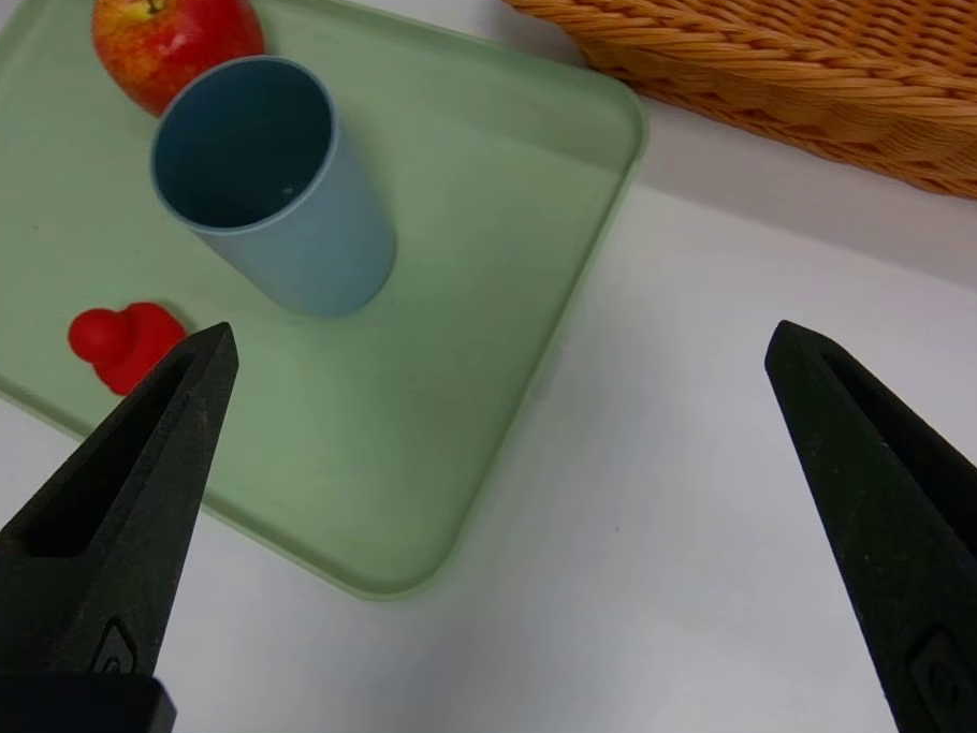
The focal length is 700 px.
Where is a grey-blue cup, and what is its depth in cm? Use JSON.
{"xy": [259, 175], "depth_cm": 30.4}
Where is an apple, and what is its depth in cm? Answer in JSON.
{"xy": [173, 28], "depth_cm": 31.9}
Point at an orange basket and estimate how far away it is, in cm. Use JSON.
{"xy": [942, 84], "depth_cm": 22.8}
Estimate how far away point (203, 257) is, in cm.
36.0
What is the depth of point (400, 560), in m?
0.302
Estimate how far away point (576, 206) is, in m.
0.333
